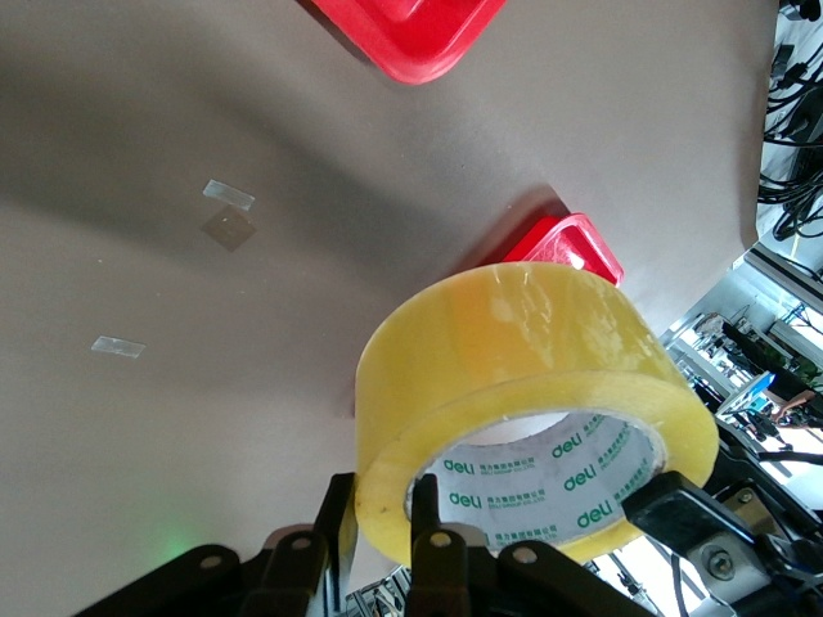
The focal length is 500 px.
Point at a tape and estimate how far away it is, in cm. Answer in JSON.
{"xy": [518, 382], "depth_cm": 12.3}
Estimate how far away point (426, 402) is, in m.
0.128
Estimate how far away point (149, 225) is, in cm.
28.2
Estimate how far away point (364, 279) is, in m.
0.418
